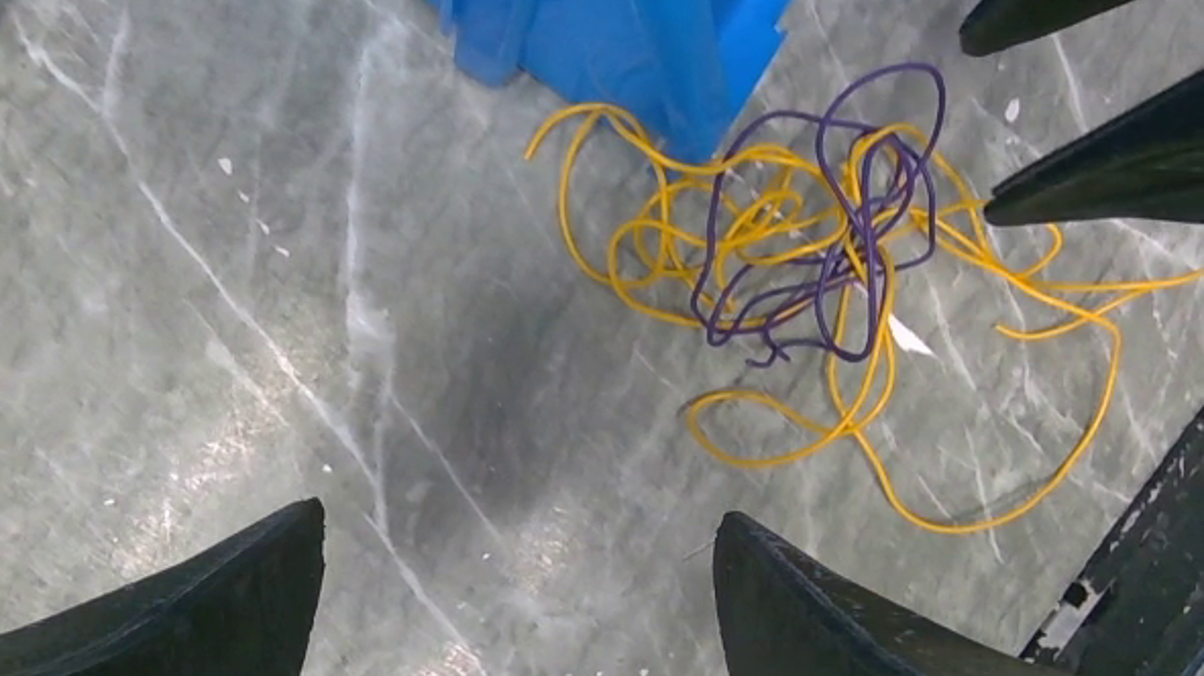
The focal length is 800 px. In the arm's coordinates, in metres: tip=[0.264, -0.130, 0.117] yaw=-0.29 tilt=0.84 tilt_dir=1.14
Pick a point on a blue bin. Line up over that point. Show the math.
Blue bin: pixel (659, 29)
Spot straight below the gripper: (482, 469)
Gap right in the picture: about 0.029 m
Gap up in the picture: about 0.099 m
Picture right, in the arm's axes = (cos(yaw), sin(yaw)) = (cos(-0.29), sin(-0.29)) = (0.958, -0.286)
Picture up, in the arm's axes = (-sin(yaw), cos(yaw)) = (0.286, 0.958)
Move = gap right * picture right + gap up * picture up = 0.029 * (0.958, -0.286) + 0.099 * (0.286, 0.958) = (0.056, 0.087) m
Goal = tip + move = (0.264, -0.130) + (0.056, 0.087) = (0.320, -0.043) m
Length of the move = sqrt(0.056^2 + 0.087^2) = 0.103 m
Lined up before the move (within 0.02 m)? 0.103 >= 0.02, so no
